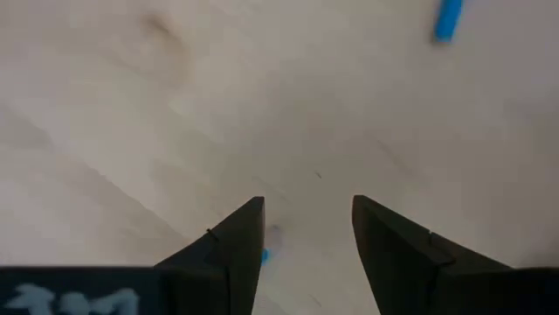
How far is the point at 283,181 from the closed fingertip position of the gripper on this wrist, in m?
0.027

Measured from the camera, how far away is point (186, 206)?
13.6 centimetres

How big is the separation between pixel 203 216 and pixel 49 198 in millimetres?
78

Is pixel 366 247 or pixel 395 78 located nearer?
pixel 366 247

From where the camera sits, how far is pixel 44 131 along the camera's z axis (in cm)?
13.4

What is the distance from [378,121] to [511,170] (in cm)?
6.6

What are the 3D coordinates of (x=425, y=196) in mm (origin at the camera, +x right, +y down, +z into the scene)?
(68, 18, 131)

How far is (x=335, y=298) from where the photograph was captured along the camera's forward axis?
0.139 m

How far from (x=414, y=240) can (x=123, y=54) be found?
0.455ft

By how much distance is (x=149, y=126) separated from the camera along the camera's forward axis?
0.132 metres

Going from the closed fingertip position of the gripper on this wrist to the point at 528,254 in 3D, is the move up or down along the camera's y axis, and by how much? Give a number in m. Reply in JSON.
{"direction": "down", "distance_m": 0.027}

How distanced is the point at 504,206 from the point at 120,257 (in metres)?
0.188

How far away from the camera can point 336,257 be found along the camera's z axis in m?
0.137

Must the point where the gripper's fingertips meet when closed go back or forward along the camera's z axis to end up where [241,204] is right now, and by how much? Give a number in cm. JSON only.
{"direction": "forward", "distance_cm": 2.6}

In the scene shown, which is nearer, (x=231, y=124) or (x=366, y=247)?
(x=366, y=247)

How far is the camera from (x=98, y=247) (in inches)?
5.55

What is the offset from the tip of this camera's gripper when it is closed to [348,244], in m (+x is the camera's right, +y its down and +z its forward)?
(0.022, 0.023, 0.026)

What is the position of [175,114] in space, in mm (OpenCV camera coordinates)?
(-49, -21, 131)

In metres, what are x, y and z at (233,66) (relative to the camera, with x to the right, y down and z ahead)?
(-0.021, -0.042, 0.127)

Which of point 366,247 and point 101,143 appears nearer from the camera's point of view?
point 366,247

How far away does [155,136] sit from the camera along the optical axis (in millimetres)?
133

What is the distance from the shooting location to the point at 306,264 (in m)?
0.138

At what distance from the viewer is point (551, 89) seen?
0.123 meters

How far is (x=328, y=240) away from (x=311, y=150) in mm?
44

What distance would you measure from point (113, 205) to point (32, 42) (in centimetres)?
8.4
